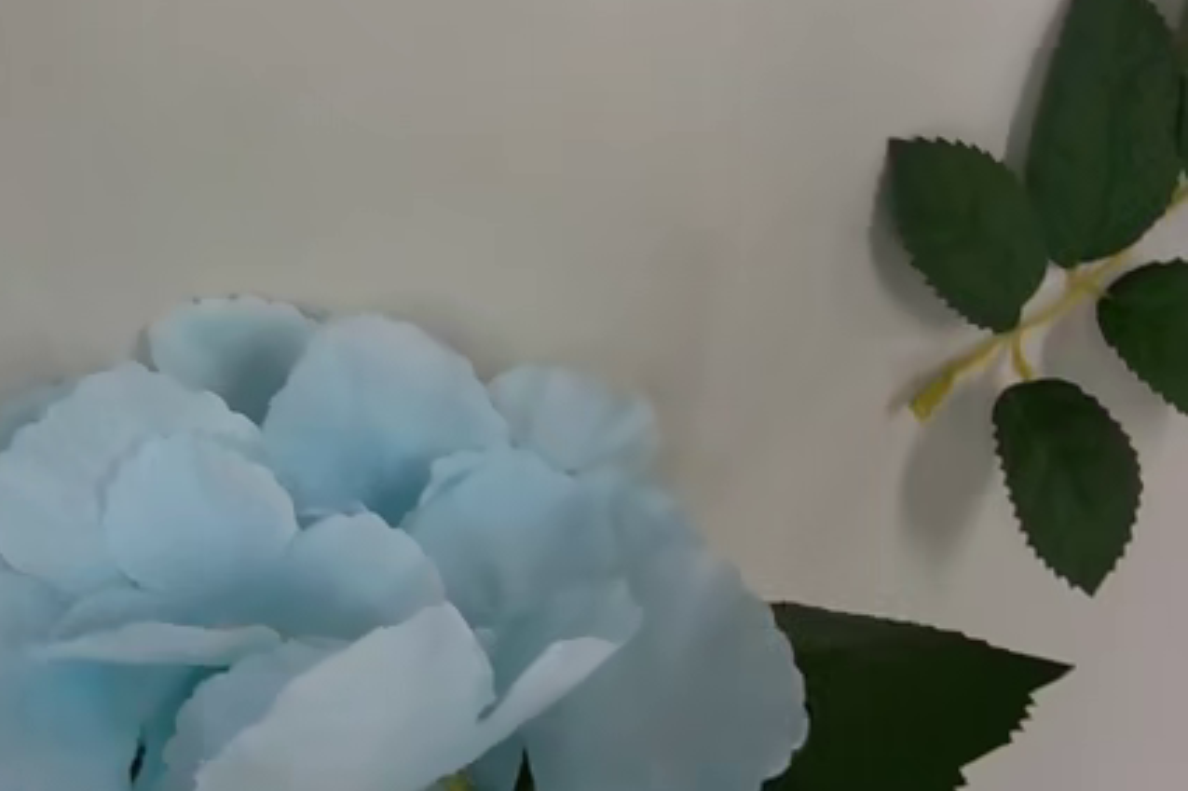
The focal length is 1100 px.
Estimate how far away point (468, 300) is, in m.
0.185
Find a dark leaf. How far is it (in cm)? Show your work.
Pixel: (976, 233)
Opposite edges: (909, 255), (1027, 196)
Span in the image = sqrt((1027 - 909)^2 + (255 - 196)^2) = 132 px
Physical span: about 2.6 cm
Distance = focal length * physical span / span in the image = 1100 * 2.6 / 132 = 21.7 cm
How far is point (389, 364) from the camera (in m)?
0.171
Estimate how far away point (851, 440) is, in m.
0.226
